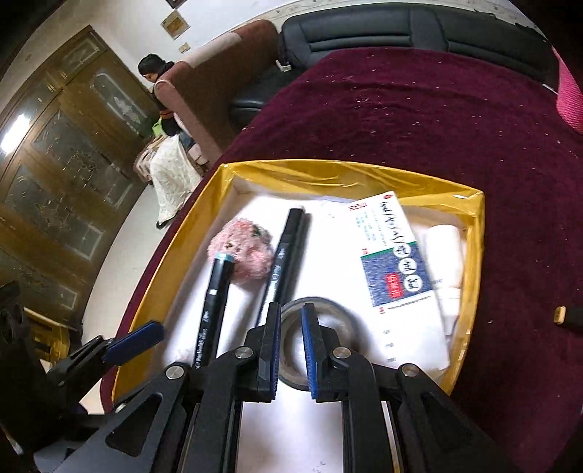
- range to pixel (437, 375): 7.3 cm
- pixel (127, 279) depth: 167.7 cm
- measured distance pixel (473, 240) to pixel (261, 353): 11.8 cm
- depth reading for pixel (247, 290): 17.0 cm
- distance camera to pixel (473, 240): 8.8 cm
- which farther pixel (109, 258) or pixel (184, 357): Pixel (109, 258)
